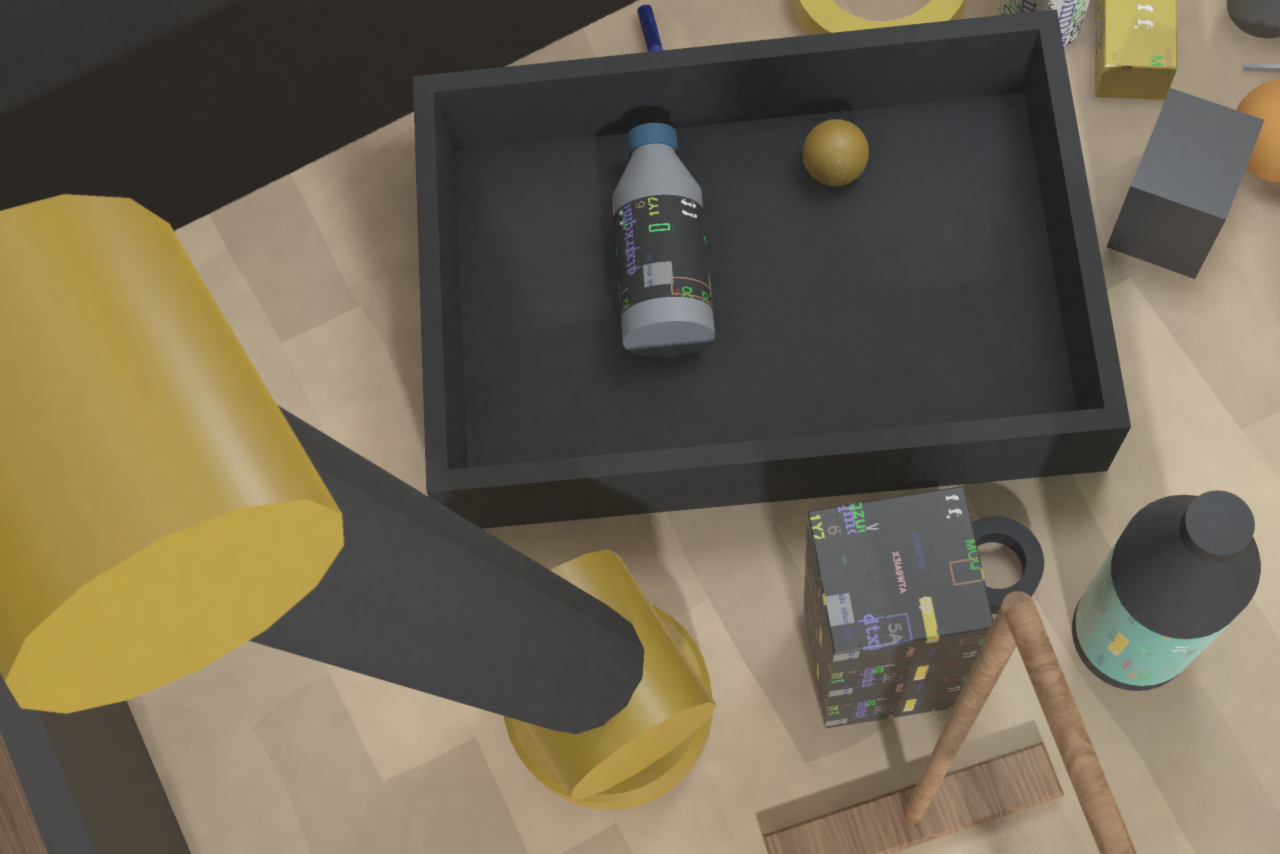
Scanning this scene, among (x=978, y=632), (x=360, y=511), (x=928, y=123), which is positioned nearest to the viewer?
(x=360, y=511)

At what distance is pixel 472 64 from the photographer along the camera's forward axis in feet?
5.134

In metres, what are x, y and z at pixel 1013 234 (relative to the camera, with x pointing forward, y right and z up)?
(1.071, 0.225, 0.116)

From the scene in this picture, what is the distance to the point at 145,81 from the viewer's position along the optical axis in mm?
1370

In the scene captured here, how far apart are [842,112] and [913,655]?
40.9cm

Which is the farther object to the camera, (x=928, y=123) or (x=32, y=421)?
(x=928, y=123)

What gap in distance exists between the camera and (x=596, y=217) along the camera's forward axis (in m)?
1.096

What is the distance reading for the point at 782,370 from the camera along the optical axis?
1053 mm

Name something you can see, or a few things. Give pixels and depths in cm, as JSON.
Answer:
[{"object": "bottle", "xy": [1167, 589], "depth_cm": 82.7}, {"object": "ball", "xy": [835, 152], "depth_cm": 105.7}]

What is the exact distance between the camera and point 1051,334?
1.047 metres

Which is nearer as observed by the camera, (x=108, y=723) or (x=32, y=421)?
(x=32, y=421)

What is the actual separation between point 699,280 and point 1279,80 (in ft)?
1.180

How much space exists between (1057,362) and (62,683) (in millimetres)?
735

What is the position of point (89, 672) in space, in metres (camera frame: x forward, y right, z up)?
(0.424, -0.131, -0.058)

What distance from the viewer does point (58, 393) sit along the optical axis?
399 millimetres

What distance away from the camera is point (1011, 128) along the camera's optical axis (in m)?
1.095

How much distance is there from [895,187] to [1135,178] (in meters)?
0.153

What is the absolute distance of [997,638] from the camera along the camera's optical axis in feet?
1.788
